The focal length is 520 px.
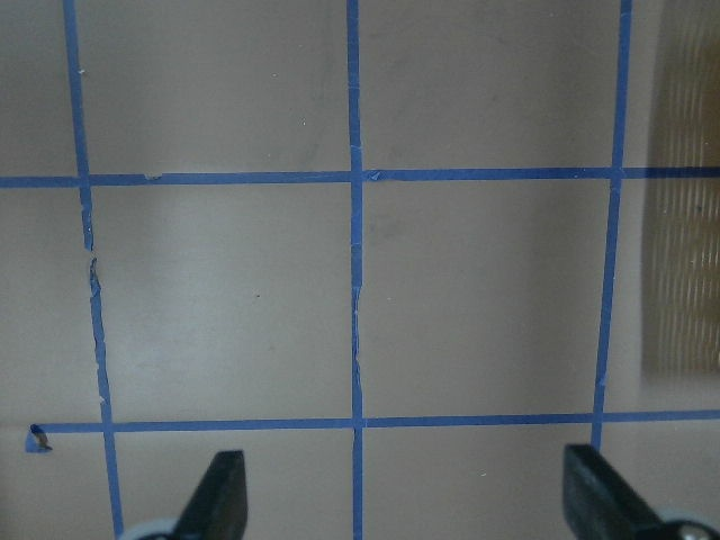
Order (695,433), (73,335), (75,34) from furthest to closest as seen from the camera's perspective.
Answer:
1. (695,433)
2. (73,335)
3. (75,34)

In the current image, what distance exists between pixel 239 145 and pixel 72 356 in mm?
256

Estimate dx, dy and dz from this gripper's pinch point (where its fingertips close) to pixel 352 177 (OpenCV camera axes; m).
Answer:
(-0.020, -0.142, 0.313)

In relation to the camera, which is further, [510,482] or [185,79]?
[510,482]

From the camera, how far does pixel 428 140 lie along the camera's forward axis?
0.468 meters

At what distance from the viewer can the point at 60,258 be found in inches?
18.89

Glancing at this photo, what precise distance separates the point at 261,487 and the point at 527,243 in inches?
13.95

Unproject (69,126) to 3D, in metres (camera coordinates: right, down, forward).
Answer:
(-0.258, -0.126, 0.459)

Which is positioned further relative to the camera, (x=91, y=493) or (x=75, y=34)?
(x=91, y=493)

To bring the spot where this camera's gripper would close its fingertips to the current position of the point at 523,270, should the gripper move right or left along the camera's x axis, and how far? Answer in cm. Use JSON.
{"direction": "right", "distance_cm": 14.0}

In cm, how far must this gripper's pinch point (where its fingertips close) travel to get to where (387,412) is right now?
36.4

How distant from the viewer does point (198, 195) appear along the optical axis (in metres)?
0.473

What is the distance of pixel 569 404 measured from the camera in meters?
0.516

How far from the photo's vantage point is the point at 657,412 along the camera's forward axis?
1.706 feet

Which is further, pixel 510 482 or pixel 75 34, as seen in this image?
pixel 510 482

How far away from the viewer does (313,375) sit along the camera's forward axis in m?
0.506

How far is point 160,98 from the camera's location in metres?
0.457

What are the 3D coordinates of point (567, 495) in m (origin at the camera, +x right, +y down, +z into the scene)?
(0.056, 0.062, 0.143)

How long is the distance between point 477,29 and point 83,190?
1.233ft

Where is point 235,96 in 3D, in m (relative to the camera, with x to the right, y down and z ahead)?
(-0.111, -0.152, 0.458)

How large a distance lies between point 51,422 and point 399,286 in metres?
0.365

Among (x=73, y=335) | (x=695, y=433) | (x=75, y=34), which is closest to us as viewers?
(x=75, y=34)

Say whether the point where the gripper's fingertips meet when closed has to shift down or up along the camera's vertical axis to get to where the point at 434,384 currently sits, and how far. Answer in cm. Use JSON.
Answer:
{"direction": "down", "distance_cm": 5.4}

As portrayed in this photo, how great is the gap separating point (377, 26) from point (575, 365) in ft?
1.195

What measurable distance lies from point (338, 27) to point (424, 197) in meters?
0.164

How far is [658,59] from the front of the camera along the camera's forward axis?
46.0 cm

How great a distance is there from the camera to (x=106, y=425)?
511 millimetres
